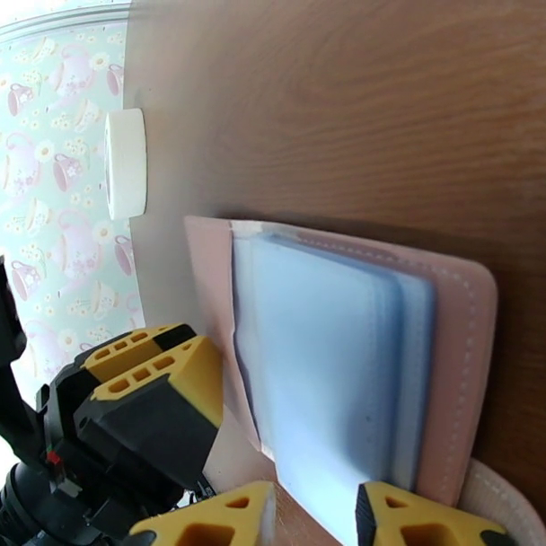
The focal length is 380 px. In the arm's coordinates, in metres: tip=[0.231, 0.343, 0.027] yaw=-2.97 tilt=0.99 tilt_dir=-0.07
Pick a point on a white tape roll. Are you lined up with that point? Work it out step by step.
White tape roll: at (125, 135)
Going straight down, the gripper lands at: (358, 476)
Offset right in the image ≈ -0.301 m
Offset up in the image ≈ 0.138 m
Image right, in the arm's axes = (cos(yaw), sin(yaw)) = (cos(-2.97), sin(-2.97)) = (-0.985, -0.171)
Image up, in the arm's axes = (-sin(yaw), cos(yaw)) = (0.171, -0.985)
Move = offset right × image right + offset up × image up = -0.301 × (-0.985, -0.171) + 0.138 × (0.171, -0.985) = (0.320, -0.084) m
Goal = tip + move = (0.231, 0.343) + (0.320, -0.084) = (0.551, 0.259) m
Length of the move = √(0.320² + (-0.084)²) = 0.331 m
Lined up (within 0.02 m)? 0.331 ≥ 0.02, so no
